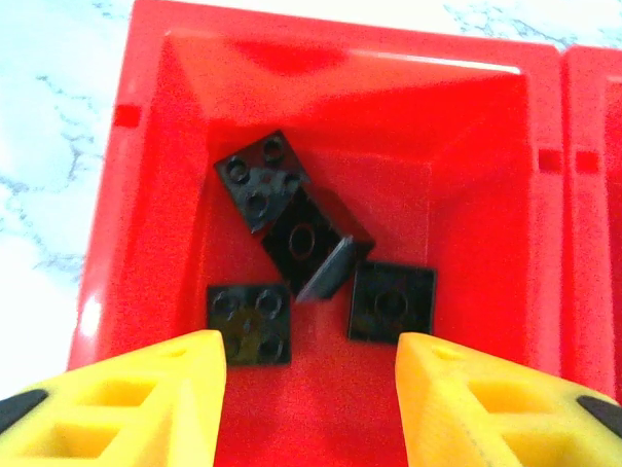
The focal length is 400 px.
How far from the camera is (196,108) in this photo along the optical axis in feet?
0.462

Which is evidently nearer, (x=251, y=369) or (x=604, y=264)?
(x=604, y=264)

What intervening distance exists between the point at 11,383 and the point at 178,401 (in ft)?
0.480

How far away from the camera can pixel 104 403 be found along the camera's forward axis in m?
0.071

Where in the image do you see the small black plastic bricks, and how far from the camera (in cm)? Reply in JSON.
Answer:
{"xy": [300, 241], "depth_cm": 15.2}

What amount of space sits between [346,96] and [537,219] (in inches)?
2.70

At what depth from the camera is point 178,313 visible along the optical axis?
0.481 feet

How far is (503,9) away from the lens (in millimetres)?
201

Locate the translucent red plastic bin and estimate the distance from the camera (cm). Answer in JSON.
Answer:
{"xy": [473, 188], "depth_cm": 14.1}

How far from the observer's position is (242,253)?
173 millimetres

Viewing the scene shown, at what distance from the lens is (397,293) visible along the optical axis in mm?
153

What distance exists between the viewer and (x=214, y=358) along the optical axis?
86mm

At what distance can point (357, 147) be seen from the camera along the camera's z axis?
0.561 ft

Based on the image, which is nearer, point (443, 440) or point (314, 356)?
point (443, 440)

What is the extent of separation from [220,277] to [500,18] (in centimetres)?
18.7

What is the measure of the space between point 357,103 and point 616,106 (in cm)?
7.7

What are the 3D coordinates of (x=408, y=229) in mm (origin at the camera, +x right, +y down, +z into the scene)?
(43, -2, 177)

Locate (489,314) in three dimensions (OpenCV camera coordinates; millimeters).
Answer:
(54, 25, 123)

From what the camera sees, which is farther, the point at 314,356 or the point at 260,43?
the point at 314,356
